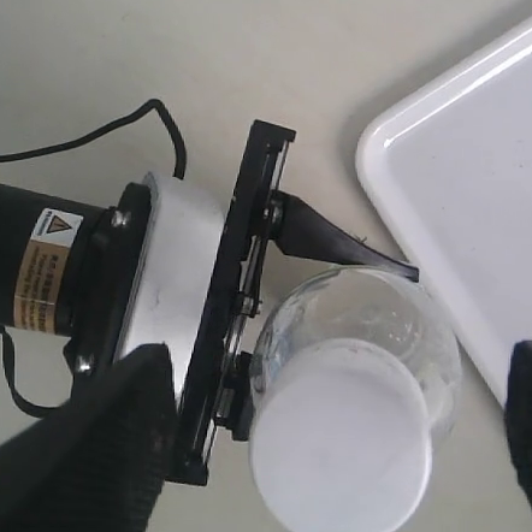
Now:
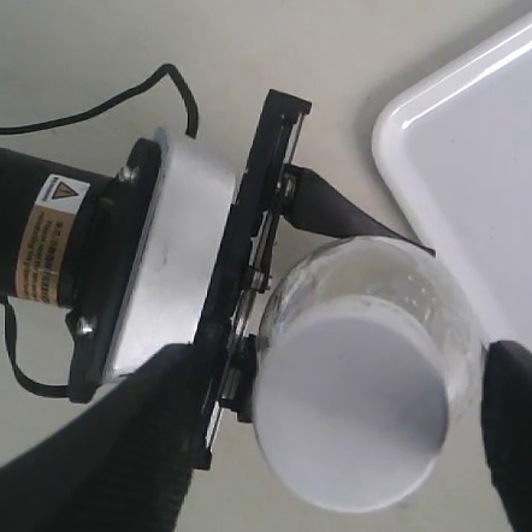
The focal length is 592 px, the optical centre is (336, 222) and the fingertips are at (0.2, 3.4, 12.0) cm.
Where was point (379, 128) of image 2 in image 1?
[362, 146]
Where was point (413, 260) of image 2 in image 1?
[397, 293]
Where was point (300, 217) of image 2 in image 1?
[287, 243]
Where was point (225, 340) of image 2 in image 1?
[218, 361]
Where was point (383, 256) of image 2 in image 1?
[368, 291]
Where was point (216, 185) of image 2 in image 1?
[204, 227]
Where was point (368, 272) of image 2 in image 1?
[355, 306]
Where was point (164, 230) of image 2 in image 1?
[156, 272]
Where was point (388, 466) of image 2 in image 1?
[376, 507]
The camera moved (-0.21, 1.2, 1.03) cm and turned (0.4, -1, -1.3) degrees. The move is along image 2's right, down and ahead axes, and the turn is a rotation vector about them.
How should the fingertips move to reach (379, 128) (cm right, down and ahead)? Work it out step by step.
In image 1: (362, 146)
Lens distortion: small
Corrected for the turn = (362, 146) rotated by (-0.4, 1, 1.3) degrees = (374, 151)
Parallax in y = 151 - 128 = 23 px
Pixels from centre = 151 - 222 = -71 px
Depth = (focal length * move down - pixels from centre * move ahead) / parallax = (592 * 1.2 - (-71) * 1.03) / 23 = (710.4 - (-73.13)) / 23 = 783.53 / 23 = 34.1 cm
Right of the camera = (x - centre x) * depth / focal length = (379 - 336) * 34.1 / 592 = 2.5 cm
Down from the camera = (y - centre y) * depth / focal length = (128 - 222) * 34.1 / 592 = -5.4 cm
Offset = (right, down, depth) - fingertips = (2.5, -5.4, 34.1) - (0.2, 3.4, 12.0) = (2.3, -8.8, 22.1) cm
Would closing now pinch that exact spot? no
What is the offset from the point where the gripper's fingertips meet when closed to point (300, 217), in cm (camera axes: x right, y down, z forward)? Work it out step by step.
In image 1: (287, 243)
Lens distortion: small
Corrected for the turn = (287, 243) rotated by (-0.4, 1, 1.3) degrees = (297, 246)
Parallax in y = 246 - 217 = 29 px
Pixels from centre = 246 - 222 = 24 px
Depth = (focal length * move down - pixels from centre * move ahead) / parallax = (592 * 1.2 - 24 * 1.03) / 29 = (710.4 - 24.72) / 29 = 685.68 / 29 = 23.6 cm
Right of the camera = (x - centre x) * depth / focal length = (300 - 336) * 23.6 / 592 = -1.4 cm
Down from the camera = (y - centre y) * depth / focal length = (217 - 222) * 23.6 / 592 = -0.2 cm
Offset = (right, down, depth) - fingertips = (-1.4, -0.2, 23.6) - (0.2, 3.4, 12.0) = (-1.6, -3.6, 11.6) cm
Would closing now pinch that exact spot? no
